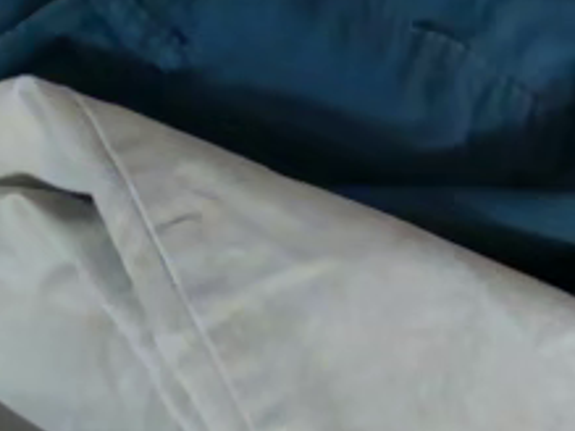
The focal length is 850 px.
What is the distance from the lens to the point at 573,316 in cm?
23.5

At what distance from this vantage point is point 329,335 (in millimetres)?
222

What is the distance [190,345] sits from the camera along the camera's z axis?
217mm

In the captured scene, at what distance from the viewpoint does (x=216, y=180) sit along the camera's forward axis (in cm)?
22.0

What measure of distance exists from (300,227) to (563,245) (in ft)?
0.291

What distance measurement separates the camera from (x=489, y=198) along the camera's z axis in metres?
0.259

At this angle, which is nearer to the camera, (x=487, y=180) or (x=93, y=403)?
(x=93, y=403)

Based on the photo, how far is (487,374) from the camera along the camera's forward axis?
23.0cm

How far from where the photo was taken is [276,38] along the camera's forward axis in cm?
27.1

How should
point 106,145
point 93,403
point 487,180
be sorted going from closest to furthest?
point 106,145 → point 93,403 → point 487,180

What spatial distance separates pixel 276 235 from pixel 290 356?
3.2cm

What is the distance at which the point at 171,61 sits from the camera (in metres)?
0.258

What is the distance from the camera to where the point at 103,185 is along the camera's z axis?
0.216 meters

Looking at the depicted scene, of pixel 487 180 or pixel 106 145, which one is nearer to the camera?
pixel 106 145

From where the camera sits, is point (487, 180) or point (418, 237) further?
point (487, 180)

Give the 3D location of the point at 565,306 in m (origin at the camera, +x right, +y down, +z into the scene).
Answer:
(0.075, 0.025, 0.236)

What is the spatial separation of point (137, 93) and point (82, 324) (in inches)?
2.80

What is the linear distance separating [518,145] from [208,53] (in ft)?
0.361

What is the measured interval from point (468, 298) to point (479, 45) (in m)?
0.112

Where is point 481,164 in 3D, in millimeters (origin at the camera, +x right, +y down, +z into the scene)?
(64, -17, 286)

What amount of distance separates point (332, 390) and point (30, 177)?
0.327 ft

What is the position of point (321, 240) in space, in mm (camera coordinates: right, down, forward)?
(9, 7, 222)

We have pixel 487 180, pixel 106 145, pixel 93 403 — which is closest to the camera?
pixel 106 145
